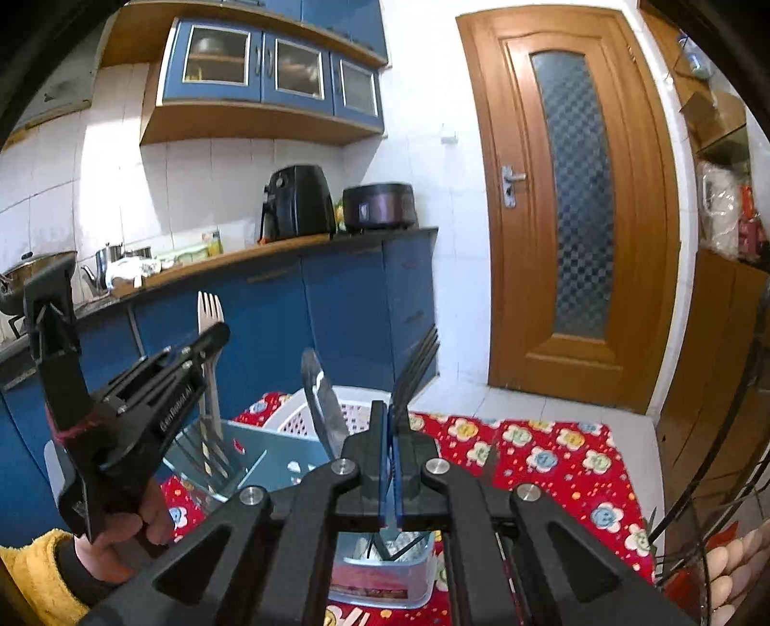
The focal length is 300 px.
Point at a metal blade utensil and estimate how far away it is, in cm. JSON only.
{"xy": [330, 424], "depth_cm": 17.1}
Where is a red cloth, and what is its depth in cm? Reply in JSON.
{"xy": [573, 462], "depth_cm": 27.8}
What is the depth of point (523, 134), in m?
0.912
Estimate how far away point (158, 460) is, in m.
0.101
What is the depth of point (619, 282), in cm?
91.5
